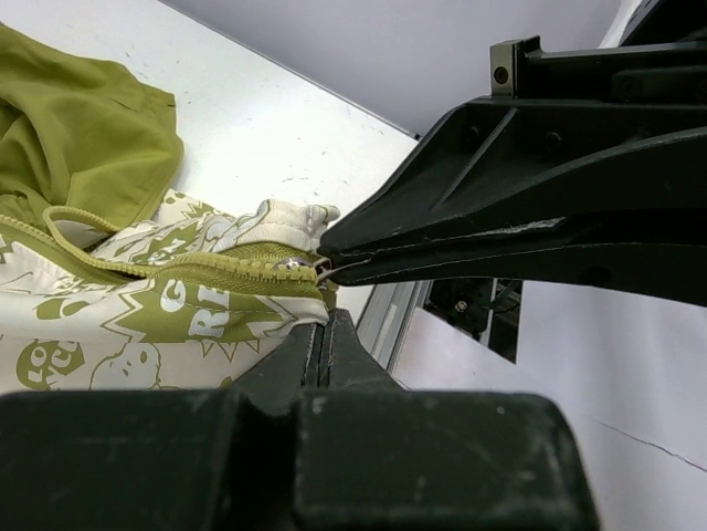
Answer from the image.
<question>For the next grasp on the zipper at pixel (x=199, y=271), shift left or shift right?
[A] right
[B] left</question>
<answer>[B]</answer>
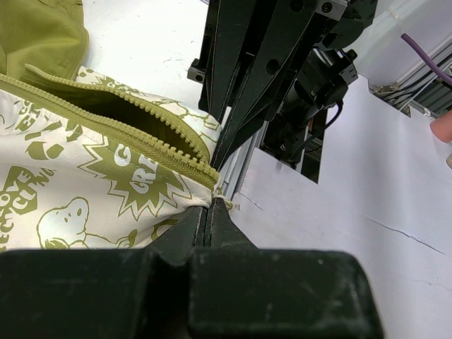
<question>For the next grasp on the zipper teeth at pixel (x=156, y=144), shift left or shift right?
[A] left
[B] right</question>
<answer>[A]</answer>
